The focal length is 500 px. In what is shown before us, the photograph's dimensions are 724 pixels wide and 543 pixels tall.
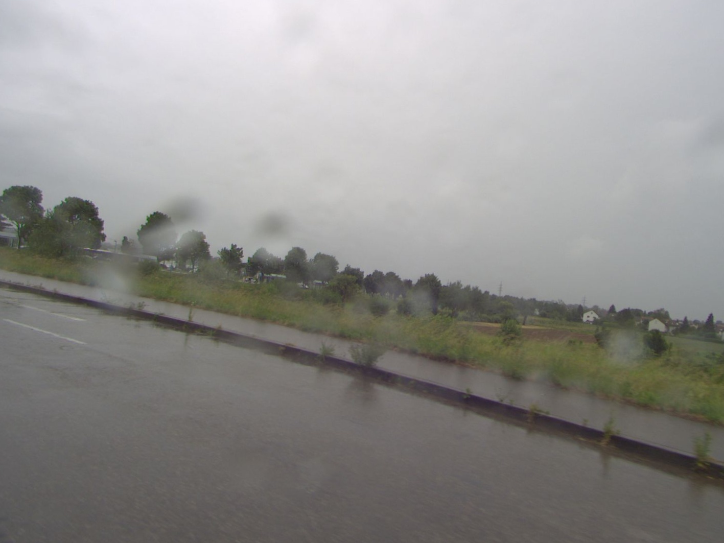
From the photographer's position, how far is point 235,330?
11614 millimetres

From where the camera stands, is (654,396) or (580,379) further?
(580,379)

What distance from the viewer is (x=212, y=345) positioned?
10904 mm

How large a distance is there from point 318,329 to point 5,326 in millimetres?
6025

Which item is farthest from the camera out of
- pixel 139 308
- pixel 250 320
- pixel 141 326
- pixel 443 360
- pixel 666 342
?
pixel 666 342

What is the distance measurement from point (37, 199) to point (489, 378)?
9082cm

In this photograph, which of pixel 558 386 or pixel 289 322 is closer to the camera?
pixel 558 386

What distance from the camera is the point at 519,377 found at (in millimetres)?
9002

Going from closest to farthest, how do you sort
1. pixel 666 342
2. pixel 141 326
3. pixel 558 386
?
pixel 558 386 < pixel 141 326 < pixel 666 342

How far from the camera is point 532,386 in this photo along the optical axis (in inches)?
340

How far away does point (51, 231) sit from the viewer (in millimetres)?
58120

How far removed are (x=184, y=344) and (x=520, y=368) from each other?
6327mm

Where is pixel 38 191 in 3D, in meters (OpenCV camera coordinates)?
(-50.70, -12.02, 82.84)

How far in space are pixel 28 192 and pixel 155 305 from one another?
267 feet

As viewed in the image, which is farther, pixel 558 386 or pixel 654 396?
pixel 558 386

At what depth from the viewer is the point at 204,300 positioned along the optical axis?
51.6 feet

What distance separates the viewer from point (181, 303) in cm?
1504

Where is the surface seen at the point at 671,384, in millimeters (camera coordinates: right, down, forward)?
(5602, 1976, 8760)

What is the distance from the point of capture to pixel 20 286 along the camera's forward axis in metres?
15.3

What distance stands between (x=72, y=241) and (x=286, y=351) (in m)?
56.9

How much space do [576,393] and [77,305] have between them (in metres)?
12.3

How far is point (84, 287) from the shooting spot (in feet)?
55.5

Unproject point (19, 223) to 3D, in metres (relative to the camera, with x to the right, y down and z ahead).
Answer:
(-51.73, -7.00, 80.25)
